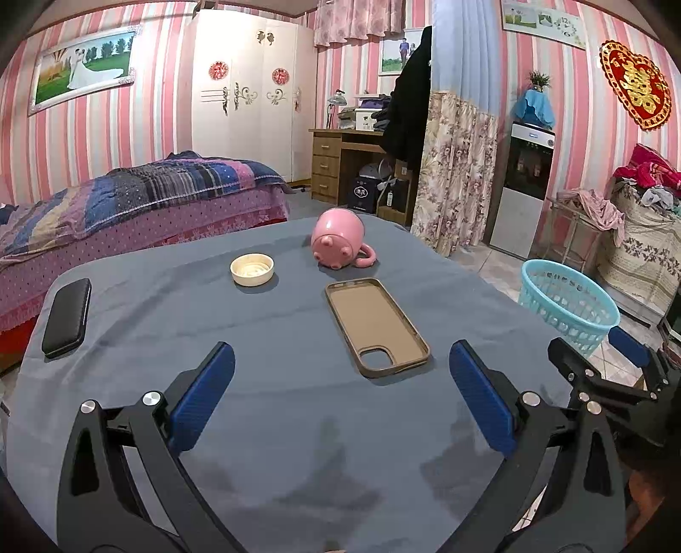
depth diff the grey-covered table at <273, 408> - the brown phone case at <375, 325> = -0.09m
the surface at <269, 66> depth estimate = 2.13m
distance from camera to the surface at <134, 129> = 1.82m
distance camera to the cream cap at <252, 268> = 0.36m
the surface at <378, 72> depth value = 2.16m
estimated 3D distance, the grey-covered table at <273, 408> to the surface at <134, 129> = 3.11m
